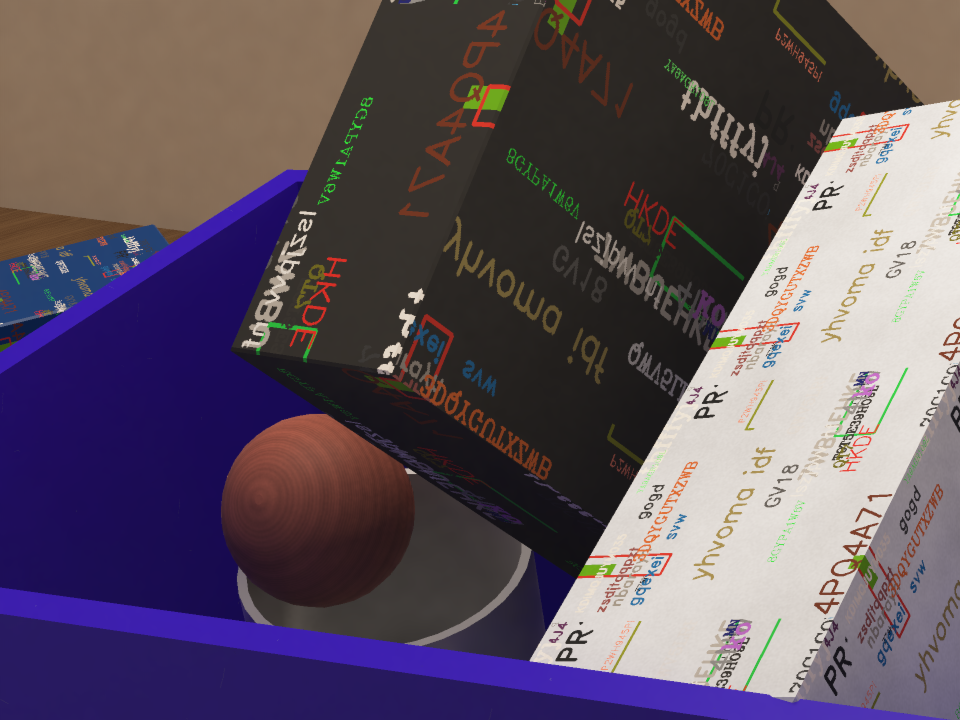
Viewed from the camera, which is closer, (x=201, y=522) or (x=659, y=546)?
(x=659, y=546)

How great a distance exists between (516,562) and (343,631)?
7.4 cm

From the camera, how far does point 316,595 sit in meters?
0.763

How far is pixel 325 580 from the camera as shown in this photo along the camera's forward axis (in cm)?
75.8

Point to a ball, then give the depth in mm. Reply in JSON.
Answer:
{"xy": [316, 512], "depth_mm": 750}

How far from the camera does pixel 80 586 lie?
785 millimetres

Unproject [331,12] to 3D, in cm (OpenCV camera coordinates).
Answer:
(-23.9, -56.0, 409.5)

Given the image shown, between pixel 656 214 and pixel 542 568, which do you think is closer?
pixel 656 214

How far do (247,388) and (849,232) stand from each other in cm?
28.3

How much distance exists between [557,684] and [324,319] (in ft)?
0.476

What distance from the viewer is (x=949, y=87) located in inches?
135.89

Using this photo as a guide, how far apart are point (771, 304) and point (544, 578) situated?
28.5 cm

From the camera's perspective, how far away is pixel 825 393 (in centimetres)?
58.6

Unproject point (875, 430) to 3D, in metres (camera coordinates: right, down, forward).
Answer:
(0.088, 0.016, 0.565)

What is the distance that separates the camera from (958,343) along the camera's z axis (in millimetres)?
575

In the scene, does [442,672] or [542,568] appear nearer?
[442,672]

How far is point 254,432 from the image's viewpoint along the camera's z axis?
2.830 ft

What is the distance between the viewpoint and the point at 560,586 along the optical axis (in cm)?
89.2
